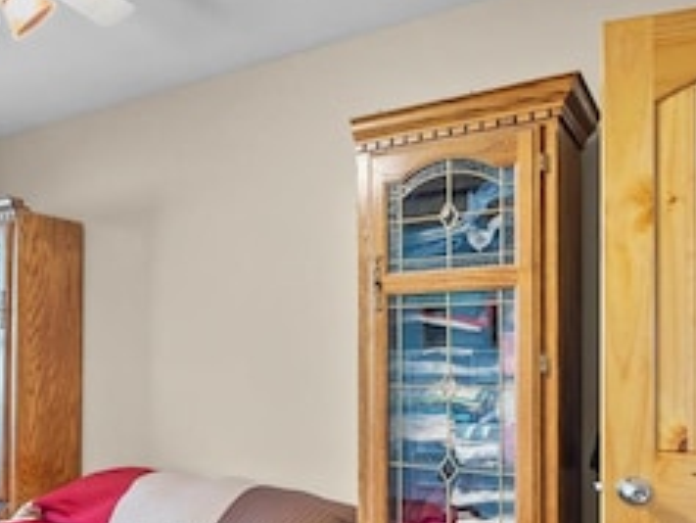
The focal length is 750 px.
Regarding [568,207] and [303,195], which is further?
[303,195]

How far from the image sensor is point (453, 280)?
7.43 ft

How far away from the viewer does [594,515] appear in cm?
256

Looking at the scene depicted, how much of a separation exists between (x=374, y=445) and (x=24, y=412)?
1.75 metres

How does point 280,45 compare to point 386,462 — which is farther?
point 280,45

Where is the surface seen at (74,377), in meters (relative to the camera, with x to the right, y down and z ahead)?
(-1.34, 0.56, 3.43)

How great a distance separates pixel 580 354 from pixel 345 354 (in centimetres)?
77

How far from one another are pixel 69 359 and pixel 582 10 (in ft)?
7.99

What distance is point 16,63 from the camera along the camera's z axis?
292cm

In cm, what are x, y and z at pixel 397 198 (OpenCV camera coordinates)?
(11, -17, 238)

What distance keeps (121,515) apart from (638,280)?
1813 millimetres

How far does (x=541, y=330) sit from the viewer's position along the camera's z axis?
2.18 metres

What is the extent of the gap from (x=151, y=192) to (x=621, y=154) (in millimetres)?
1983

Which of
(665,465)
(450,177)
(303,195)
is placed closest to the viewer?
(665,465)

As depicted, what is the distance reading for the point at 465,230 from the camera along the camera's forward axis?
2.31m

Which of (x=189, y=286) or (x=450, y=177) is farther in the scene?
(x=189, y=286)

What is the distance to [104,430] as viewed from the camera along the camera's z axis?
3376 mm

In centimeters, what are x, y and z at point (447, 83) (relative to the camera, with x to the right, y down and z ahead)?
(29, -59, 289)

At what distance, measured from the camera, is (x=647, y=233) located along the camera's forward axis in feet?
6.78

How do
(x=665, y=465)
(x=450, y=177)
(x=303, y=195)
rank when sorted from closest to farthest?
(x=665, y=465) < (x=450, y=177) < (x=303, y=195)

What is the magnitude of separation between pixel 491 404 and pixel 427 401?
6.9 inches

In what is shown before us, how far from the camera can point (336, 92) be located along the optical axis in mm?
3044

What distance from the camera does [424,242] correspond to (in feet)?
7.69
